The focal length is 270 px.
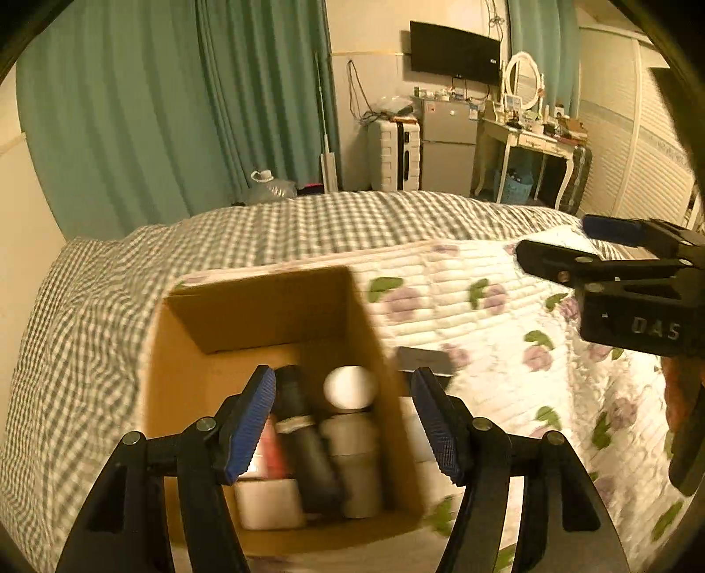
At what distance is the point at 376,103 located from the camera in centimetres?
158.1

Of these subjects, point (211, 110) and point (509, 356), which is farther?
point (211, 110)

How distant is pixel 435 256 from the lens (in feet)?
1.139

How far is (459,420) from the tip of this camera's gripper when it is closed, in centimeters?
6.6

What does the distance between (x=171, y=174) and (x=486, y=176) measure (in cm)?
225.1

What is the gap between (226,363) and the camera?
29.6cm

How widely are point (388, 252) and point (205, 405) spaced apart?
299 millimetres

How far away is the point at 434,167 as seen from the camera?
160.4 centimetres

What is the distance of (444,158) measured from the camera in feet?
5.111

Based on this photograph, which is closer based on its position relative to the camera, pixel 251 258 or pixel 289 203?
pixel 251 258

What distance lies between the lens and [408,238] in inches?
15.11

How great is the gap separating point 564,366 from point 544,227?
1.074 feet

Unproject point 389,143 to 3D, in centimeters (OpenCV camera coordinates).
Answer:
(29.8, -98.2, 145.6)

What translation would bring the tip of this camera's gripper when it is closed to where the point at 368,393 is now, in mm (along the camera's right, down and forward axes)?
(21, 38, 76)

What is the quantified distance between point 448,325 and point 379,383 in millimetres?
173

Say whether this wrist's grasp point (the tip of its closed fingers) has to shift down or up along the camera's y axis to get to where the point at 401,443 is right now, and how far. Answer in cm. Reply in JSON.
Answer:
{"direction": "down", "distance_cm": 6.4}

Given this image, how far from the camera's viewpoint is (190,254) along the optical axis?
1.312 ft

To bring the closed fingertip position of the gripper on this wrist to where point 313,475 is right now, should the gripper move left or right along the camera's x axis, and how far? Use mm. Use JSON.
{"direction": "left", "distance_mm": 24}

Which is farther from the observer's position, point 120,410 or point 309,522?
point 120,410

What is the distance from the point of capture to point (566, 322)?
29.7 cm

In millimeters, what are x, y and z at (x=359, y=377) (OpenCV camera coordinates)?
(14, 60, 212)

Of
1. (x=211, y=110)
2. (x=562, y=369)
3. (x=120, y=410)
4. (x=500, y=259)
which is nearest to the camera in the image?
(x=120, y=410)

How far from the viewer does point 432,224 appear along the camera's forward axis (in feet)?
1.402

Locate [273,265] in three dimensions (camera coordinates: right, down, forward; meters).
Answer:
(-0.094, -0.051, 0.365)

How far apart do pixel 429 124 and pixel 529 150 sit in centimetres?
109.9

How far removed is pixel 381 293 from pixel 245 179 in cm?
212.5

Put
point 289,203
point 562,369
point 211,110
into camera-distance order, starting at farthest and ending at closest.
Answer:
point 211,110 → point 289,203 → point 562,369
